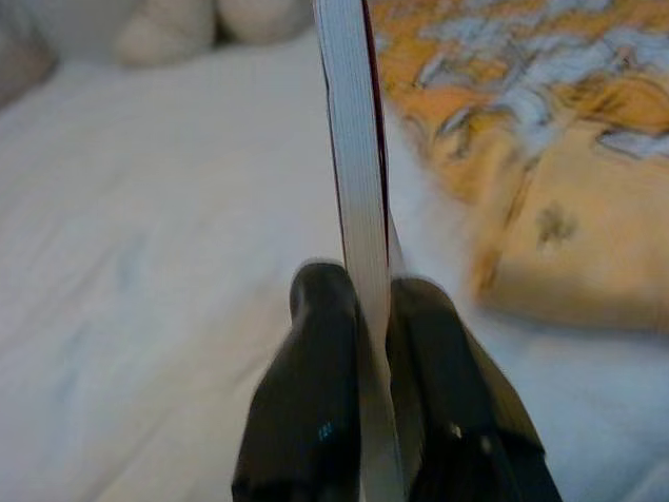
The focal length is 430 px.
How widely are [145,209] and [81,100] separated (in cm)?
55.8

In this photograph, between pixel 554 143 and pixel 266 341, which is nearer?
pixel 266 341

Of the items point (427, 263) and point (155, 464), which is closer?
point (155, 464)

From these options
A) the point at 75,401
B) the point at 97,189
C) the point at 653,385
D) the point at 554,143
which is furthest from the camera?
the point at 97,189

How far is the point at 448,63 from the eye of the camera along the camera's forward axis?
66.6cm

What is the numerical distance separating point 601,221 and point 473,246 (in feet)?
0.267

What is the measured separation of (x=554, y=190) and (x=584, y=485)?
0.594 ft

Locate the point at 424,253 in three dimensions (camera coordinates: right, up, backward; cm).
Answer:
(7.2, -0.2, -34.4)

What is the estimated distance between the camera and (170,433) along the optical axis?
0.260 meters

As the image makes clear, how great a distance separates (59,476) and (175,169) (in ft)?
1.253

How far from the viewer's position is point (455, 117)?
1.619 feet

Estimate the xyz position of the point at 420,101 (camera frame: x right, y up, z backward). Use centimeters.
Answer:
(11.3, 19.5, -56.0)

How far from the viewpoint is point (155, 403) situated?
0.278 metres

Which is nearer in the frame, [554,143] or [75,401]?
[75,401]

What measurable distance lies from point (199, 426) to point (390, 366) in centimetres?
21.8

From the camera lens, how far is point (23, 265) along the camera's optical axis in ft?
1.376

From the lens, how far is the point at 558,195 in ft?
0.953

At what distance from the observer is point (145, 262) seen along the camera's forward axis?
39.8 cm

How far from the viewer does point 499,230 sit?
28.3 cm

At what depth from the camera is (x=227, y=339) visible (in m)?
0.310

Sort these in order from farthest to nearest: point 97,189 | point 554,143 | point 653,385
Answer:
point 97,189
point 554,143
point 653,385

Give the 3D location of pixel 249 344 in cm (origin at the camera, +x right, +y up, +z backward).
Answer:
(-6.0, -6.6, -30.3)

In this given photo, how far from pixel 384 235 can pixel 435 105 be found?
50.0 cm
